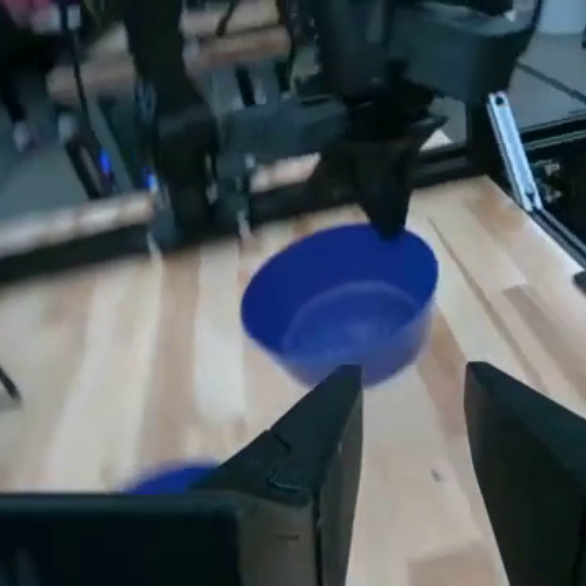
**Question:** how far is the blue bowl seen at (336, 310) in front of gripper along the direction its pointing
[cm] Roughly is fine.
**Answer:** For the fingertips to be even with the blue bowl seen at (336, 310), the arm must advance 24 centimeters.

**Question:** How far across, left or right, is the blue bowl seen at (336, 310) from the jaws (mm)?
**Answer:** To line the gripper up with the blue bowl seen at (336, 310), it needs to move 34 millimeters to the left.

